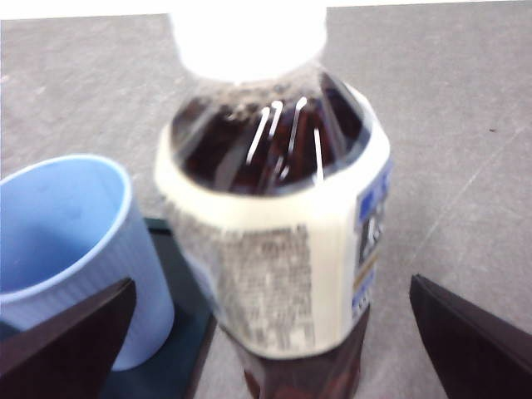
Figure out whether the cup at [75, 236] lies left or right of the hand.

left

how far to strafe and how far to raise or lower to aim at the bottle at [272, 166]

left by 0.1 cm / up by 5.0 cm

gripper pushed 20 cm where it points... still short of the cup at [75, 236]? (Y/N)

N

